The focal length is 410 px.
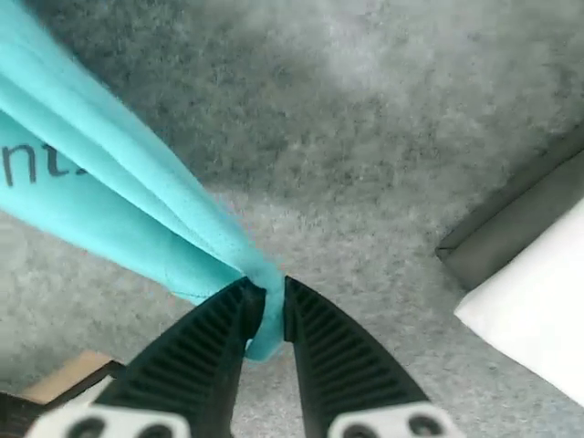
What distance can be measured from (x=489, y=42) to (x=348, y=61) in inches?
2.25

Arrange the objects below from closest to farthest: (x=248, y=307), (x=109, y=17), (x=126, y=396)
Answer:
1. (x=126, y=396)
2. (x=248, y=307)
3. (x=109, y=17)

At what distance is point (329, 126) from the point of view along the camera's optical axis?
7.13 inches

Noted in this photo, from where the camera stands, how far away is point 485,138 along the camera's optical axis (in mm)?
183

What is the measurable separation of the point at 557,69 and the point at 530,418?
0.205 m

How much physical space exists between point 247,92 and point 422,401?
13.8 centimetres

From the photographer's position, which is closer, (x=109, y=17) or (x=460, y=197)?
(x=109, y=17)

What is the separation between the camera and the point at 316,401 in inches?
3.33

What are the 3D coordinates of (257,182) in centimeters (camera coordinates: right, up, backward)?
(-2.0, 1.8, -19.1)

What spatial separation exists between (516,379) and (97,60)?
272 millimetres

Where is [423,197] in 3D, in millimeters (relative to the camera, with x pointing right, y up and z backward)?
(58, 10, -194)

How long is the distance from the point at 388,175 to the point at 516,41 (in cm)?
7.3

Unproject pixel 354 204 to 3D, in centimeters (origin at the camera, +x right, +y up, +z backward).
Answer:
(2.6, 0.7, -19.6)

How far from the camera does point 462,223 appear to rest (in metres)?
0.199

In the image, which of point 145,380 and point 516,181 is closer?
point 145,380

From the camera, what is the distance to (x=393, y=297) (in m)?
0.217

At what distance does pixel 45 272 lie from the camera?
8.31 inches

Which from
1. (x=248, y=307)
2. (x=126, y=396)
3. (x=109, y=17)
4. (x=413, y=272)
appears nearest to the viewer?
(x=126, y=396)

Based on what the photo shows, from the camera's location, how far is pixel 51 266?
0.210m

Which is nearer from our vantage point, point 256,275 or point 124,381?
point 124,381

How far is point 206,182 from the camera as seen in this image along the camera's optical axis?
0.191 meters

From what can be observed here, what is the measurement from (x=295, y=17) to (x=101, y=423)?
0.497ft

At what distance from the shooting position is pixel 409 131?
182mm
